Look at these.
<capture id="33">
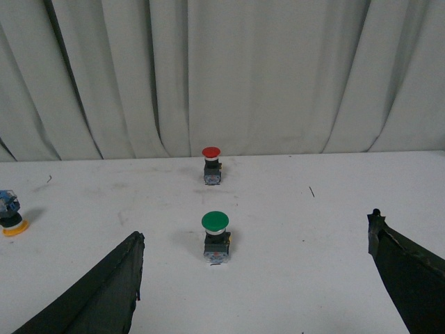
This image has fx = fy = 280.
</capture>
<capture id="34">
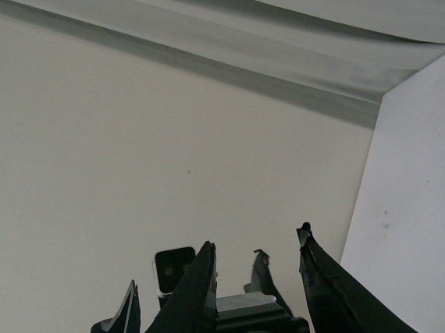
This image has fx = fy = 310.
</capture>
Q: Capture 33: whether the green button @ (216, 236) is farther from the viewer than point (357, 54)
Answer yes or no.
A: No
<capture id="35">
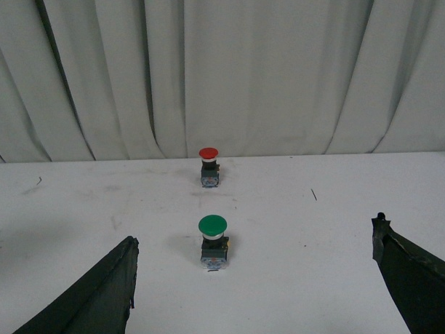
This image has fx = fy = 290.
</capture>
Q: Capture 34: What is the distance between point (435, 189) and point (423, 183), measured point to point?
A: Roughly 0.036 metres in a straight line.
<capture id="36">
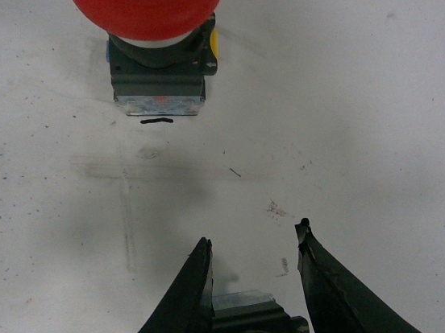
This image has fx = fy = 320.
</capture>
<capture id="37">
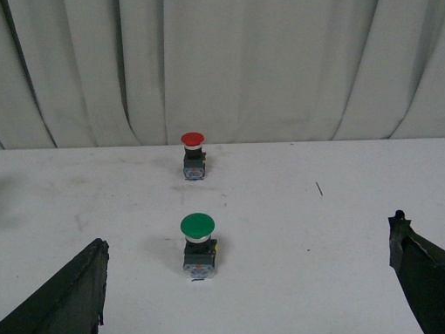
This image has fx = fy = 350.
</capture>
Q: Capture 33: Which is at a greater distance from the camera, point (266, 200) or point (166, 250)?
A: Looks like point (266, 200).
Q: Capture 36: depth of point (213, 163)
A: About 0.147 metres.
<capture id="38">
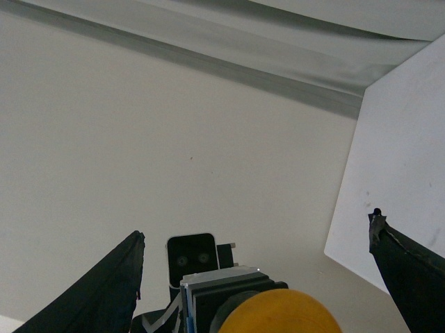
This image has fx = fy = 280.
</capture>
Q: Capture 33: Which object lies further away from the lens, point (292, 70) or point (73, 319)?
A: Point (292, 70) is further.
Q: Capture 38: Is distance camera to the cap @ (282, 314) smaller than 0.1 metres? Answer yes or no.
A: Yes
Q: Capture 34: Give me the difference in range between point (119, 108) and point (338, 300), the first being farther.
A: 0.704 metres.
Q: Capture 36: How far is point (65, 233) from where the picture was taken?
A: Its depth is about 0.134 metres.
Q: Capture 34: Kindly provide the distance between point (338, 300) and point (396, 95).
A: About 0.795 metres, straight-line.
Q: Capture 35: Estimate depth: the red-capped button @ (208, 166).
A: Roughly 0.578 metres.
